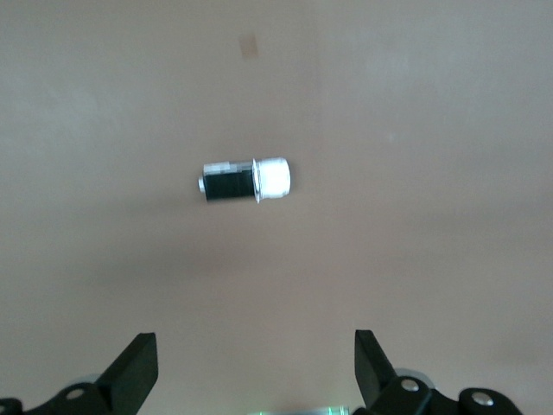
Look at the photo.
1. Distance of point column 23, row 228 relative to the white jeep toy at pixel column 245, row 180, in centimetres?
Roughly 38.0 centimeters
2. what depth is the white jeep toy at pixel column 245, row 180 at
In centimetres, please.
Roughly 48.8 centimeters
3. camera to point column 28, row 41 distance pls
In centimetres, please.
Roughly 47.1 centimeters
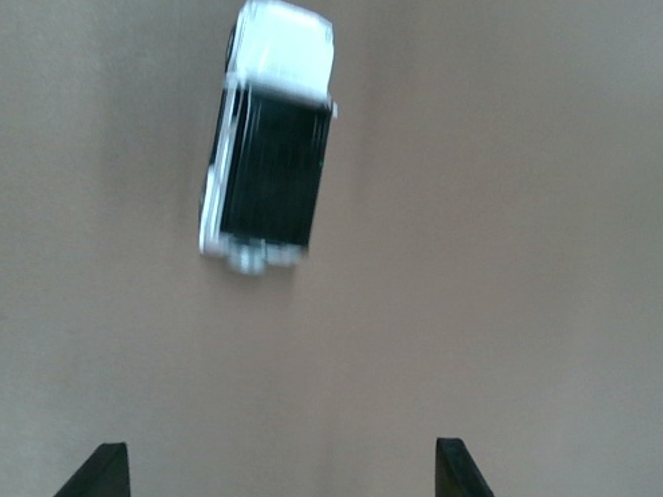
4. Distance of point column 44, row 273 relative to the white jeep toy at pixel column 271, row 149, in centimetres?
Roughly 12.6 centimeters
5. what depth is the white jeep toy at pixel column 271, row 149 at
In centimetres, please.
Roughly 23.4 centimeters
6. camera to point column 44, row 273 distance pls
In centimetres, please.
Roughly 24.7 centimeters
